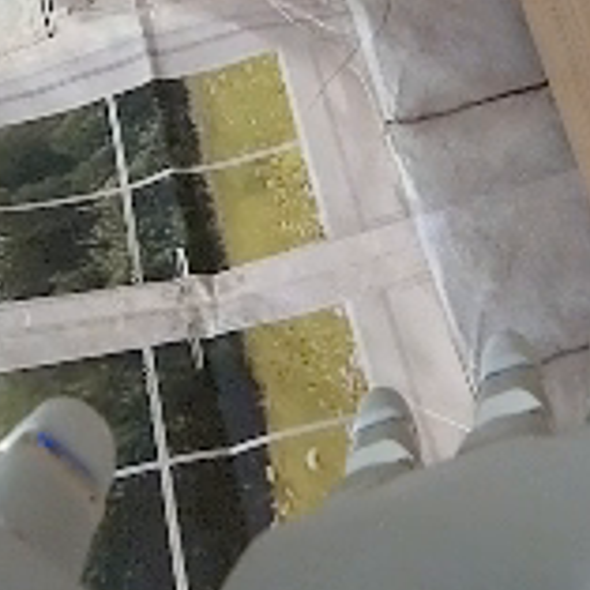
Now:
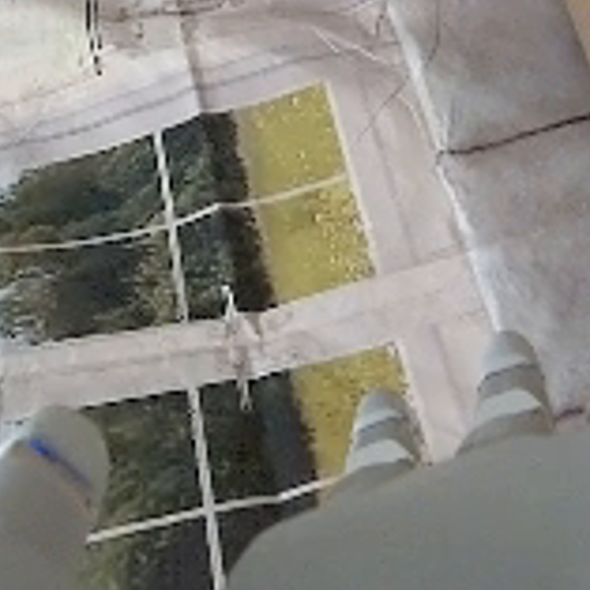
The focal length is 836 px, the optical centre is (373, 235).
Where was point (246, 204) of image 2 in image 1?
[198, 169]
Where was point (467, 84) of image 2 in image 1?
[416, 54]
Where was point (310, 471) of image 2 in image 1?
[260, 426]
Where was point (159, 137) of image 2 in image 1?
[112, 101]
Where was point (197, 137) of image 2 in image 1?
[150, 102]
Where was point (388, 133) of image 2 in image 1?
[339, 101]
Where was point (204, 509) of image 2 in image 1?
[159, 462]
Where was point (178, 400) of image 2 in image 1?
[133, 359]
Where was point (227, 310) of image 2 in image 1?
[181, 272]
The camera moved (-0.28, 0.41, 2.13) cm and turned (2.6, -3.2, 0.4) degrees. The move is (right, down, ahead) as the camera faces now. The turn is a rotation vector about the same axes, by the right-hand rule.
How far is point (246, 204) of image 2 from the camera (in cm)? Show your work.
In image 1: (198, 169)
Lens distortion: small
With the camera's turn undone = (198, 169) rotated by (-2.6, 3.2, -0.4) degrees = (246, 209)
Disparity in y = 209 - 204 = 5 px, too small to triangulate
Depth by eye ≈ 56.8 cm
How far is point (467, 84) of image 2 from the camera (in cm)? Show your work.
In image 1: (416, 54)
Lens distortion: small, but non-square pixels can throw off triangulation
Depth by eye ≈ 60.4 cm
